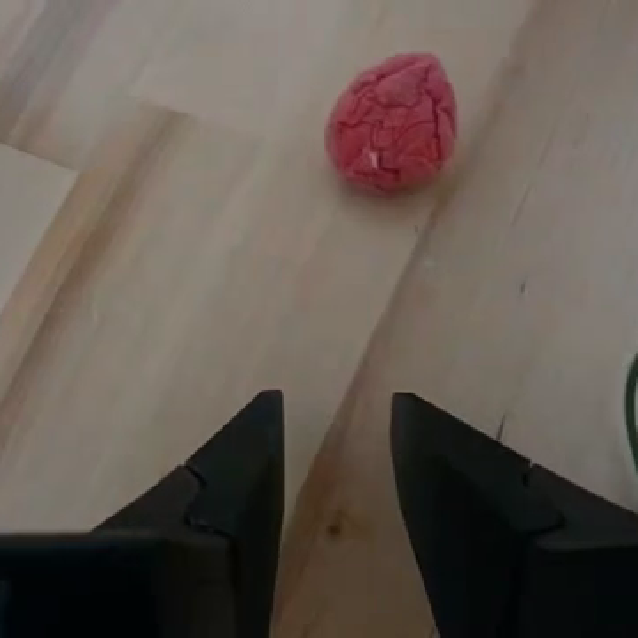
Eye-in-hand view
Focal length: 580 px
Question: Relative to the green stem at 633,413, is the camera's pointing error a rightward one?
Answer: No.

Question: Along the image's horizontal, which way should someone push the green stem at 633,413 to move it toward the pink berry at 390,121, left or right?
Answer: Left.

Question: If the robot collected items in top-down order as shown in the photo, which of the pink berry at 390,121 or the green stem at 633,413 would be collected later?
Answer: The green stem.

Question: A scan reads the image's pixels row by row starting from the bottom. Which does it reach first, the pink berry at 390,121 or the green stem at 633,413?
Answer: The green stem.

